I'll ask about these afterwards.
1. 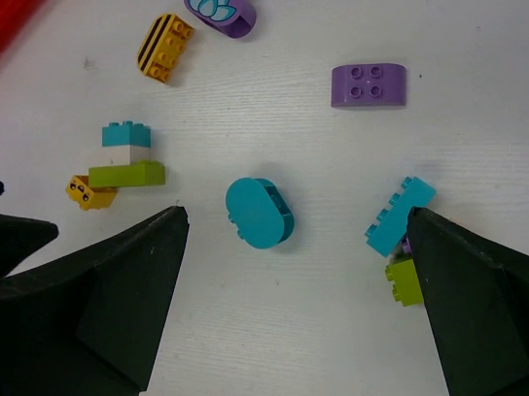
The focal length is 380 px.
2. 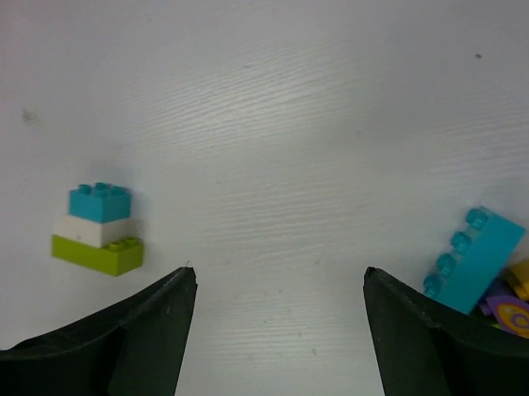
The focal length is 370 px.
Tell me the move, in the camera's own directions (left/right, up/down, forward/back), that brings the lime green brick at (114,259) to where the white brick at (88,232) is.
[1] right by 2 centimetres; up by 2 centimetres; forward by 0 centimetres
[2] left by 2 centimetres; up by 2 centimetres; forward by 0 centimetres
2
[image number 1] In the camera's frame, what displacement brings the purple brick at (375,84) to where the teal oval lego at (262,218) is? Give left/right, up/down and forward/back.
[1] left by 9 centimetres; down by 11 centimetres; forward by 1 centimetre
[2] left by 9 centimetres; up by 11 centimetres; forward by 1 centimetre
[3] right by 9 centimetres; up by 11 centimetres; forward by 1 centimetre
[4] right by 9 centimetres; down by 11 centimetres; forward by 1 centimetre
1
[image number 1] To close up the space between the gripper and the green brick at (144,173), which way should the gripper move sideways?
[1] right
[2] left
2
